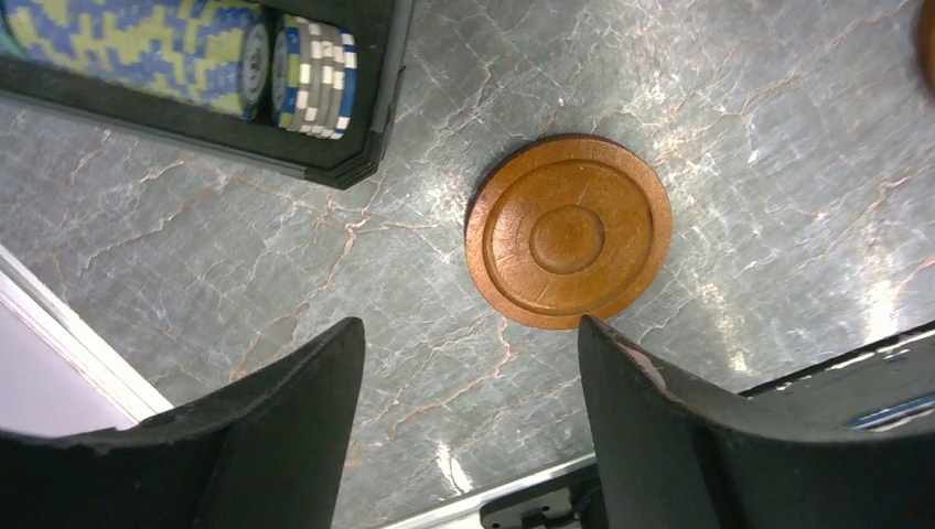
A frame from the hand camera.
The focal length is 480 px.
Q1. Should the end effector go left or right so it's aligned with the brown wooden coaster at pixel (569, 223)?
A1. right

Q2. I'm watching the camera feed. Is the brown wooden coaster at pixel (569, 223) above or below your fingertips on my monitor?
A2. above

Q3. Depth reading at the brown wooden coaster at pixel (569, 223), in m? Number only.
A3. 0.251

